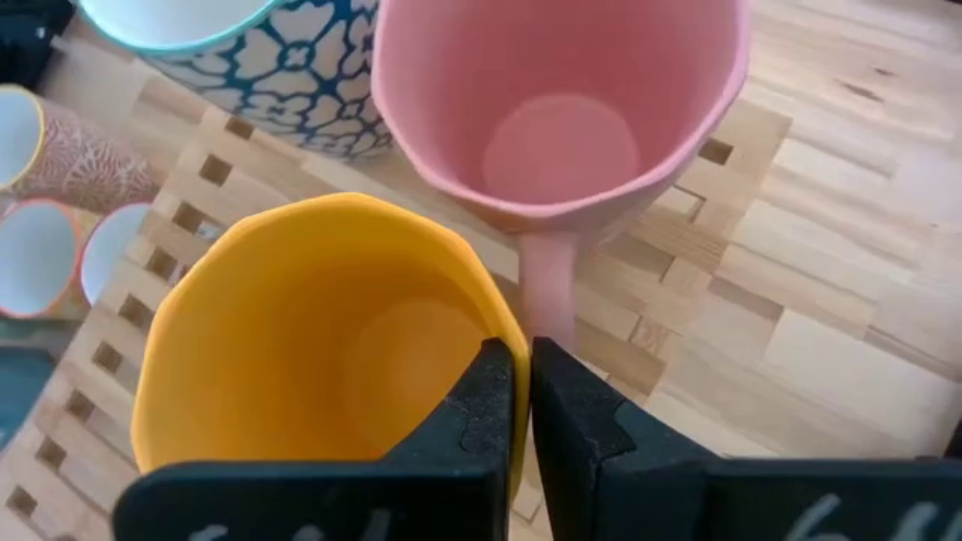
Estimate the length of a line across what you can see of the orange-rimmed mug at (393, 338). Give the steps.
Physical size: about 8.3 cm
Opposite edges: (152, 328), (526, 345)
Size in pixels = sqrt((526 - 152)^2 + (345 - 328)^2) = 374 px
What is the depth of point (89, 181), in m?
0.395
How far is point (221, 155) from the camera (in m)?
0.245
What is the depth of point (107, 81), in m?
0.488
